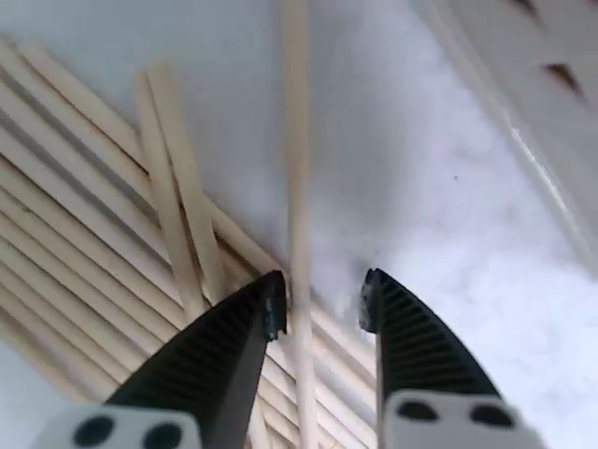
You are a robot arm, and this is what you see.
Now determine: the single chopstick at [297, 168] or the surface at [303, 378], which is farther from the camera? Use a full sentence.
Seen from the camera, of the single chopstick at [297, 168] and the surface at [303, 378] the further one is the surface at [303, 378].
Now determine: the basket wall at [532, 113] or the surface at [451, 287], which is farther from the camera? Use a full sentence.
Seen from the camera, of the basket wall at [532, 113] and the surface at [451, 287] the further one is the surface at [451, 287].
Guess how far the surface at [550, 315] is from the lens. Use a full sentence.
Seen from the camera, the surface at [550, 315] lies at a depth of 153 mm.
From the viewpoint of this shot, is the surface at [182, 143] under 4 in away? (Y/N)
N
